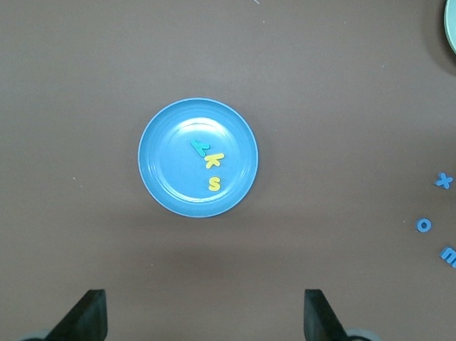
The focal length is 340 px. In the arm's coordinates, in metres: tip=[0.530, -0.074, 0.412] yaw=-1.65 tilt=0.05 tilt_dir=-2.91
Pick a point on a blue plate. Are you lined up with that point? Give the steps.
Blue plate: at (196, 148)
Spot straight below the gripper: (218, 174)
Offset right in the image ≈ -0.035 m
Offset up in the image ≈ 0.045 m
Image right, in the arm's axes = (cos(yaw), sin(yaw)) = (cos(-1.65), sin(-1.65)) = (-0.079, -0.997)
Image up, in the arm's axes = (-sin(yaw), cos(yaw)) = (0.997, -0.079)
Move = offset right * image right + offset up * image up = -0.035 * (-0.079, -0.997) + 0.045 * (0.997, -0.079) = (0.048, 0.031) m
Target = tip + move = (0.530, -0.074) + (0.048, 0.031) = (0.578, -0.043) m
Distance to move = sqrt(0.048^2 + 0.031^2) = 0.057 m
Lined up (within 0.02 m)? 0.057 >= 0.02, so no
